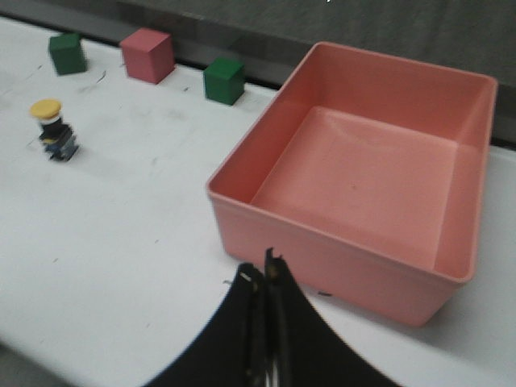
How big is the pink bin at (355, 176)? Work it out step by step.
Real size ≈ 23.7 cm
Edge pixels: (230, 154), (481, 207)
Size in pixels = sqrt((481 - 230)^2 + (207 - 154)^2) = 257 px
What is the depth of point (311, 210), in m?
0.476
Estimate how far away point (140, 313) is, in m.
0.392
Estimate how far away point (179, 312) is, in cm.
39.3
